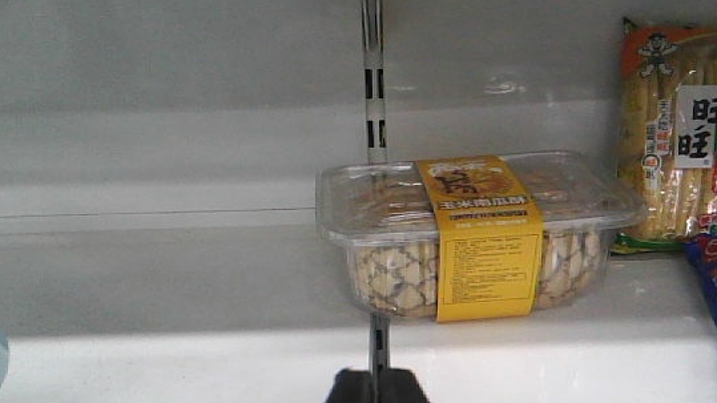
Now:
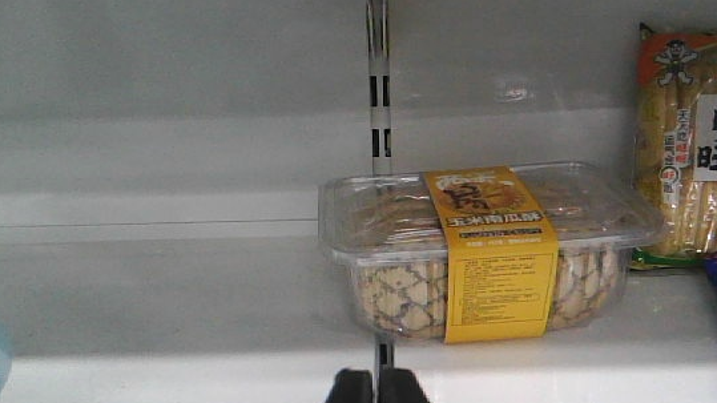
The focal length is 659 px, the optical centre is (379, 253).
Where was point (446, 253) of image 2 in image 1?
[437, 234]
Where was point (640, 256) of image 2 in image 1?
[624, 240]
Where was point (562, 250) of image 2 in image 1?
[546, 231]
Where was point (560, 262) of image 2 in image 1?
[545, 243]
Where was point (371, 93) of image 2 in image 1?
[366, 86]
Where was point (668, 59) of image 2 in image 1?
[649, 51]
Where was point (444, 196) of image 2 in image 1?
[436, 182]
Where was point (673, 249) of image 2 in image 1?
[655, 233]
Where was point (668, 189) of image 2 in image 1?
[650, 176]
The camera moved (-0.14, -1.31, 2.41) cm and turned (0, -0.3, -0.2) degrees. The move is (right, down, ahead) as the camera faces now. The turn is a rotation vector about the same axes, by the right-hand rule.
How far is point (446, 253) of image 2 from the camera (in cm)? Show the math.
Same point in image 1: (437, 234)
Lens distortion: small
Corrected for the turn = (437, 234) rotated by (0, 0.3, 0.2) degrees = (441, 234)
Disparity in y = 234 - 253 = -19 px
Pixels from centre = 234 - 253 = -19 px
Depth = (focal length * move down - pixels from centre * move ahead) / disparity = (659 * (-1.31) - (-19) * 2.41) / (-19) = (-863.29 - (-45.79)) / (-19) = -817.5 / (-19) = 43.0 cm
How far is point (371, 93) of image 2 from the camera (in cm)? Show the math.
Same point in image 1: (366, 86)
Lens distortion: small
Corrected for the turn = (366, 86) rotated by (0, 0.3, 0.2) degrees = (370, 86)
Disparity in y = 86 - 93 = -7 px, too small to triangulate
Depth by eye ~ 61.1 cm
